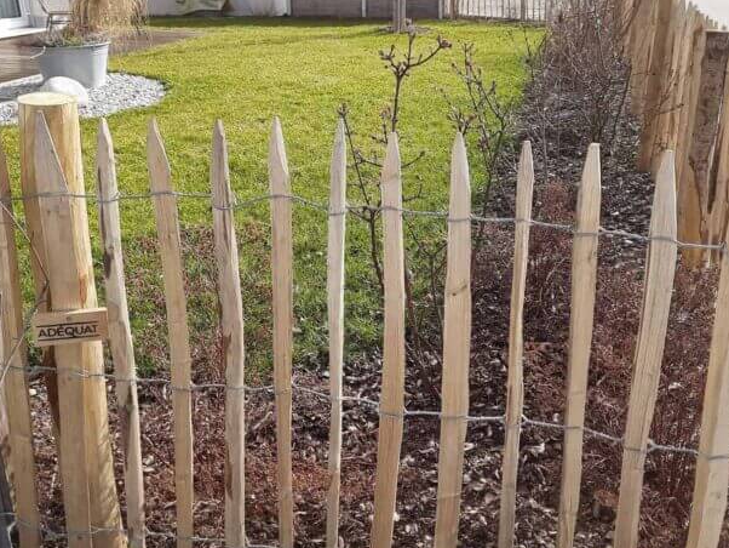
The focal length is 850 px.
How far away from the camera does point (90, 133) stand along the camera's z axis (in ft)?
23.6

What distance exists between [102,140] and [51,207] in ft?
0.90

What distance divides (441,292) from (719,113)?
1761mm

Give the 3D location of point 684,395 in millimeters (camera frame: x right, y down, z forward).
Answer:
(1040, 395, 2707)

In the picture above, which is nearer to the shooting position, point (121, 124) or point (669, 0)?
point (669, 0)

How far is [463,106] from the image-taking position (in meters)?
7.75

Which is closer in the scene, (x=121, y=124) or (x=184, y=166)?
(x=184, y=166)

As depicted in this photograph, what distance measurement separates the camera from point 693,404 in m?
2.72

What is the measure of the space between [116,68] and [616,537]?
30.8 feet

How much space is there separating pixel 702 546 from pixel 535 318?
1.81 metres

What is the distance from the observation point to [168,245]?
2.23m

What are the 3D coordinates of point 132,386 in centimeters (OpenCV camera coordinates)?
(-64, 31, 239)

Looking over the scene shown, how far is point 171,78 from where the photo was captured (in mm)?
9646

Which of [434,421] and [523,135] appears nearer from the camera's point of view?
[434,421]

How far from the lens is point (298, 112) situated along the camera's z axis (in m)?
8.00

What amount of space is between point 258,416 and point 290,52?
30.0ft

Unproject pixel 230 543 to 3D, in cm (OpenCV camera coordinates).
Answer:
(-38, 76, 244)

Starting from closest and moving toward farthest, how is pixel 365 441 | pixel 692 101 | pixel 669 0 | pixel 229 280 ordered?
pixel 229 280
pixel 365 441
pixel 692 101
pixel 669 0

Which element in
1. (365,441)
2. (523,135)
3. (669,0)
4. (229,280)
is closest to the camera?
(229,280)

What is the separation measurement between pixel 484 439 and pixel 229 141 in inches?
172

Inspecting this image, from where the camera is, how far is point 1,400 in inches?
102

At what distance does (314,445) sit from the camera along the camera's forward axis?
10.4 ft

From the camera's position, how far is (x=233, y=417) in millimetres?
2345
